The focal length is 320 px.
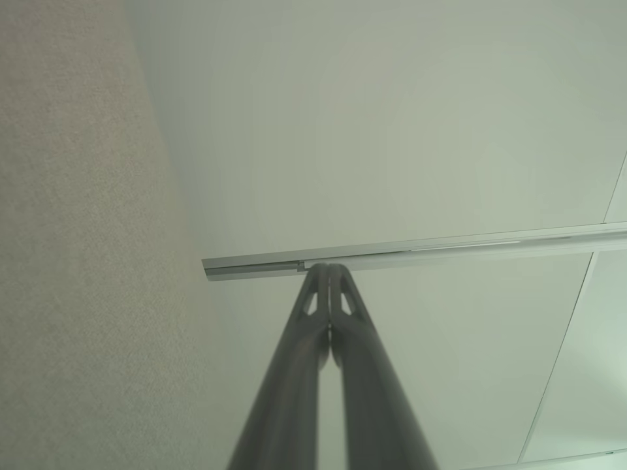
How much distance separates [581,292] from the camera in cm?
77.5

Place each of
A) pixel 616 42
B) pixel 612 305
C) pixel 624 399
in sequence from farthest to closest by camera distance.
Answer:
pixel 624 399
pixel 612 305
pixel 616 42

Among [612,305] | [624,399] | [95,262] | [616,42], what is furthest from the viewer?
[624,399]

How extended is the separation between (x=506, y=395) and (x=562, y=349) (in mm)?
227

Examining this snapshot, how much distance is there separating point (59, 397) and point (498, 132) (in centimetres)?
70.3

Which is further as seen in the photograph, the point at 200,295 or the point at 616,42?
the point at 616,42

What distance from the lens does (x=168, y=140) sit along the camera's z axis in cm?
62.5

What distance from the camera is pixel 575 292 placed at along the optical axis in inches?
30.48

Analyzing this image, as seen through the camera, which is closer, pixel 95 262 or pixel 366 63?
pixel 95 262

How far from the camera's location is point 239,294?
80.9 cm

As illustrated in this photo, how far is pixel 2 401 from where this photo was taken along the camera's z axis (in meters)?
0.16

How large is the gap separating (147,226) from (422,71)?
1.645 ft

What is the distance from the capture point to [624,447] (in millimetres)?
1081

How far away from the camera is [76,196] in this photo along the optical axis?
22.7 centimetres

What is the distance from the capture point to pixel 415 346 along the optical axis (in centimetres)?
88.0

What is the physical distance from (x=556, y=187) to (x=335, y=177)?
1.512ft

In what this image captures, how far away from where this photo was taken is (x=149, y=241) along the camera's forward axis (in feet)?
1.03

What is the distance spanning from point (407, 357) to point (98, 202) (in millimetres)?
862

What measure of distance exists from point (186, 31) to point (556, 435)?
1598mm

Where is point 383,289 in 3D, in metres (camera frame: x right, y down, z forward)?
(0.174, 0.137, 0.802)

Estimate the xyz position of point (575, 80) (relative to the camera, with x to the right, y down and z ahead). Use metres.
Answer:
(0.469, -0.277, 0.531)

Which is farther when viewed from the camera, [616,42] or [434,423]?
[434,423]

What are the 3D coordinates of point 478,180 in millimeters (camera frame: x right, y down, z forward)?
(337, -111, 640)
